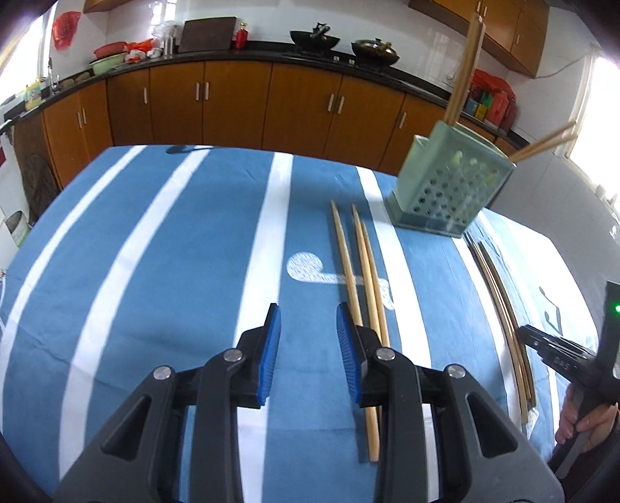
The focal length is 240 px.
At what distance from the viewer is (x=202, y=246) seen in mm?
210

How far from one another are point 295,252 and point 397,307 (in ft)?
0.363

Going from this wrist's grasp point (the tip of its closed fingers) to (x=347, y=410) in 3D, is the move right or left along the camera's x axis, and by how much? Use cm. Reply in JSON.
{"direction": "right", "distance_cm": 2.7}

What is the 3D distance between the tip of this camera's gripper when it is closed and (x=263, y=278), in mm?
82

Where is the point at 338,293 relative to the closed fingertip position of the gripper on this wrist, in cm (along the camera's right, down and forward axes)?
(2.6, 0.1, 7.7)

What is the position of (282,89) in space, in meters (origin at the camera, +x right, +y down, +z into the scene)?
(-0.149, -0.903, 1.088)

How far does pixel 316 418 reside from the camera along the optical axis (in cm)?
13.2

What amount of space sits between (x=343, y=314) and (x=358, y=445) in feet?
0.348

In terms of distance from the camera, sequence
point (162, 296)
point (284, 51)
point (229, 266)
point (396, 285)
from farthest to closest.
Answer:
point (284, 51), point (396, 285), point (229, 266), point (162, 296)

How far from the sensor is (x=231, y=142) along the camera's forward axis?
131.8 centimetres

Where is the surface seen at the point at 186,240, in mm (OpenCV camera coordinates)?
(-119, -12, 210)

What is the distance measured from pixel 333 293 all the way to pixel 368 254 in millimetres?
64

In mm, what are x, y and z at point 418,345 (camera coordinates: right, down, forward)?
(96, 82, 184)

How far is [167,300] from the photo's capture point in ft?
0.545

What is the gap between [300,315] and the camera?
0.608 ft

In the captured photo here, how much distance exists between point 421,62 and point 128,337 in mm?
2229

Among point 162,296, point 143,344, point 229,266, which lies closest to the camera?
point 143,344

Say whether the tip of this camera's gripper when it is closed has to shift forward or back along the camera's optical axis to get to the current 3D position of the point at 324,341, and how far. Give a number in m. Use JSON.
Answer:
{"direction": "forward", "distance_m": 0.043}

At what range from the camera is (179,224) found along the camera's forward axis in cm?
22.2

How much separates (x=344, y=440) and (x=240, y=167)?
0.335 metres

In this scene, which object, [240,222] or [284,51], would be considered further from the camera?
[284,51]

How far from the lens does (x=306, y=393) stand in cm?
14.4

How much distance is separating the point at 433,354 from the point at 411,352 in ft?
0.082

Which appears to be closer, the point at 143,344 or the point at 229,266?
the point at 143,344

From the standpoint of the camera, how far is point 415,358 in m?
0.175

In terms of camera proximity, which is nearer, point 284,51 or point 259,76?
point 259,76

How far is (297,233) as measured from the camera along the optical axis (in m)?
0.247
